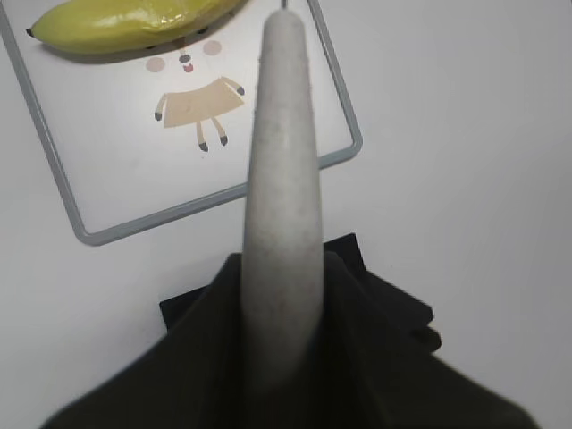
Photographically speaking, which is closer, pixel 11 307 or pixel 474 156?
pixel 11 307

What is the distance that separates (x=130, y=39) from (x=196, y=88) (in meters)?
0.05

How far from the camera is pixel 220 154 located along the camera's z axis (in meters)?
0.33

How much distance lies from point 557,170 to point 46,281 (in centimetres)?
41.0

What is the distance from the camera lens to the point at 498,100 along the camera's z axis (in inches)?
14.17

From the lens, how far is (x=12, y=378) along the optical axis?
0.32 metres

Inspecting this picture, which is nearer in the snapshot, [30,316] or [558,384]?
[30,316]

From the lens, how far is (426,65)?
352 millimetres

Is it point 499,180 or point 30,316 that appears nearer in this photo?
point 30,316

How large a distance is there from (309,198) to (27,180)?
288 mm

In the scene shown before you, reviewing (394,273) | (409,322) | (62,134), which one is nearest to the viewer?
(409,322)

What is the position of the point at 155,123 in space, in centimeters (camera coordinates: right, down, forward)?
(-9.7, -5.4, 32.2)

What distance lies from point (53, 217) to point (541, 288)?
1.274 ft

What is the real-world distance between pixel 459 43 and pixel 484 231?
15.3cm

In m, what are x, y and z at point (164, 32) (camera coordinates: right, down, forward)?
(-0.083, -0.112, 0.299)

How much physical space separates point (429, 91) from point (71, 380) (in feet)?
1.14

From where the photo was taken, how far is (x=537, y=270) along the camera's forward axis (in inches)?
14.49

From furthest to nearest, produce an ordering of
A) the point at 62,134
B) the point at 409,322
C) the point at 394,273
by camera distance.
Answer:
the point at 394,273 > the point at 62,134 > the point at 409,322

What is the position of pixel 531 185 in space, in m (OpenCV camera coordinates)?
(0.201, -0.010, 0.365)

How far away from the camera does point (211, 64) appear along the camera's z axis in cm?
32.6

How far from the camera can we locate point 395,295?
0.27 m

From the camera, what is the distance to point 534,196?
0.37m

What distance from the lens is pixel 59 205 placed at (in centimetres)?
31.9
